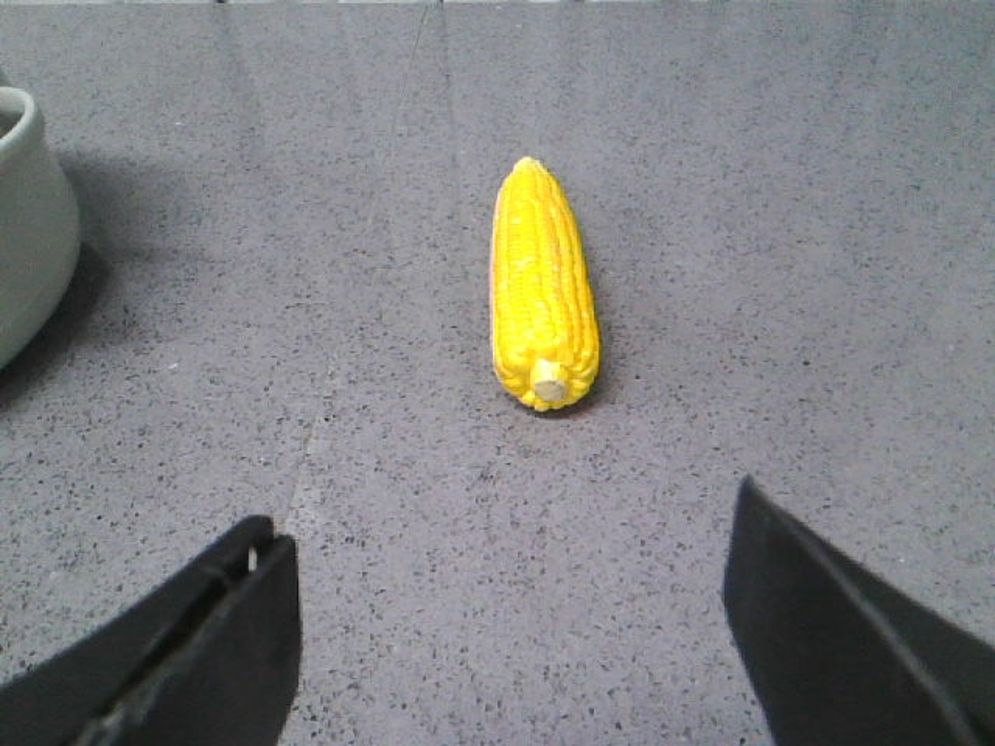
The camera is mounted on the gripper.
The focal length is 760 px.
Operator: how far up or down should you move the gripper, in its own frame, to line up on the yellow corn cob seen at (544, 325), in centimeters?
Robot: You'd move 3.6 cm down.
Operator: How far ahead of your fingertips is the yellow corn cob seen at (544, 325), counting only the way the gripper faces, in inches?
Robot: It's 8.8 in.
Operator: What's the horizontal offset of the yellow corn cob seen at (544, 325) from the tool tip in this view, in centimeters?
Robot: I'd say 1.9 cm right.
